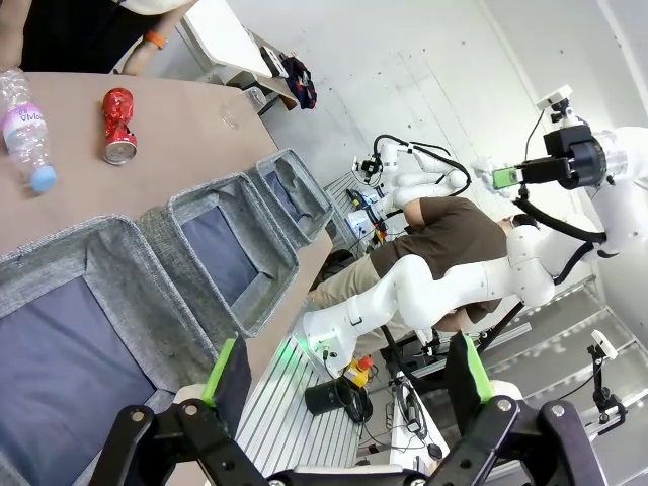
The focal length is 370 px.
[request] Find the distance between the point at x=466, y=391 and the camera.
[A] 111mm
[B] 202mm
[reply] A
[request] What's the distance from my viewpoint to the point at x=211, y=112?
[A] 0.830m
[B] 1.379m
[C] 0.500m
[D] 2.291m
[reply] A
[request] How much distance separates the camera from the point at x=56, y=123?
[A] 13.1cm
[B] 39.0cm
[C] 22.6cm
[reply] B
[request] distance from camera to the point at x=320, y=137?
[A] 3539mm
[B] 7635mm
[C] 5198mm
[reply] A
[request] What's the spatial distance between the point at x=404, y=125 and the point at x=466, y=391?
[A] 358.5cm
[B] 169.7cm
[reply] A
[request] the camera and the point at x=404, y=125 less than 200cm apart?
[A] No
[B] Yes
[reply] A
